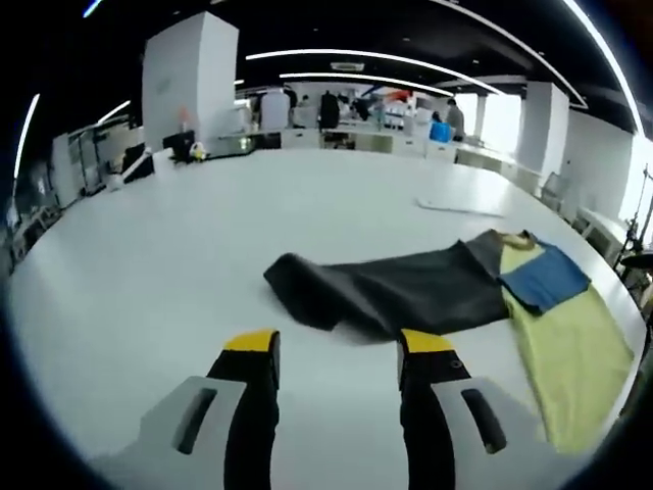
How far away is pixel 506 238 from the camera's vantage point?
32.4 cm

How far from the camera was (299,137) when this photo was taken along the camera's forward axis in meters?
2.028

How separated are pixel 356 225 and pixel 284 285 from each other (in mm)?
171

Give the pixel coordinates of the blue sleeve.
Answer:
[546,276]

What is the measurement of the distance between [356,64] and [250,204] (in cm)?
678.6

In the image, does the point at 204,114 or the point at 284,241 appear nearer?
the point at 284,241

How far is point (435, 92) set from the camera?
512.5 cm

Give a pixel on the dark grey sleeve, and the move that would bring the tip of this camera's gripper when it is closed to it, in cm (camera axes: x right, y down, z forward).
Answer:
(388, 291), offset (5.5, 0.0, 8.7)

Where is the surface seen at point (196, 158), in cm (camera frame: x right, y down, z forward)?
(-58.4, -34.4, 72.0)

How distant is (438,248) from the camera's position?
297 millimetres

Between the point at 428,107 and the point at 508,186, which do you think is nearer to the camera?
the point at 508,186

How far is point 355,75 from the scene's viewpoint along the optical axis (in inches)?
203.89

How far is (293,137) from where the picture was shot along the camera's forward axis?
6.630 ft

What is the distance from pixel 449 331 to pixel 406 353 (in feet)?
0.437

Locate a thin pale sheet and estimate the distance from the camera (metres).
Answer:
(459, 206), 0.441 metres

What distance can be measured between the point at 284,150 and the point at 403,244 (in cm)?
77.5

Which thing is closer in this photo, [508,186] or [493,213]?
[493,213]

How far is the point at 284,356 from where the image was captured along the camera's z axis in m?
0.155

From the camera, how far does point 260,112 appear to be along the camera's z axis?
1923 mm

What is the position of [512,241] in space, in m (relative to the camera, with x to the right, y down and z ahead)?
(0.338, 0.000, 0.314)
